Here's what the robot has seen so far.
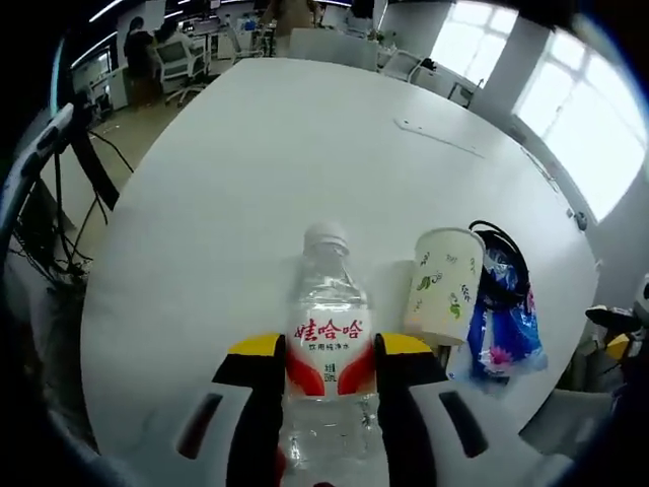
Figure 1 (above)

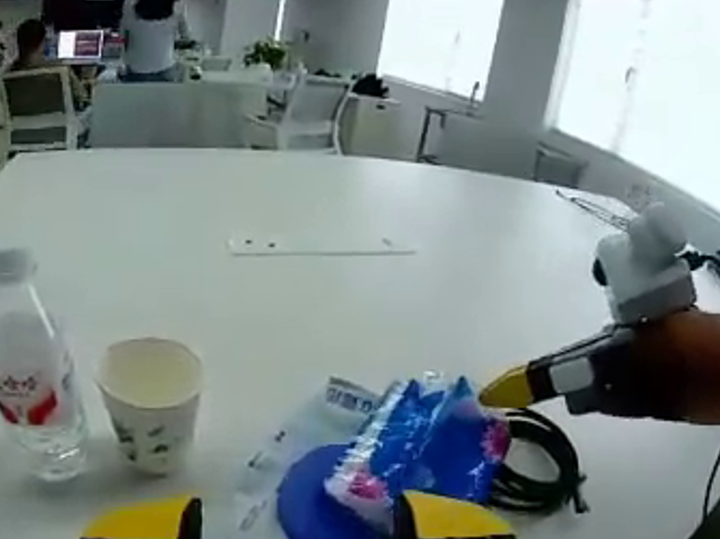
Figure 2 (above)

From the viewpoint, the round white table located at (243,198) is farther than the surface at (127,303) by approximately 35.4 centimeters.
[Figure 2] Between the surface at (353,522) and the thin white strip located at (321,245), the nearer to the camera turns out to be the surface at (353,522).
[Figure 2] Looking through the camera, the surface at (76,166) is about 82.0 centimeters away.
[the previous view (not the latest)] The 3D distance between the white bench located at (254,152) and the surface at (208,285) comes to 17.6 centimeters.
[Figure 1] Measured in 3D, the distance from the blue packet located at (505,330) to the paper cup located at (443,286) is 11.9 centimeters.
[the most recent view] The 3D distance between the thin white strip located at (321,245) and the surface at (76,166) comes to 59.6 centimeters.
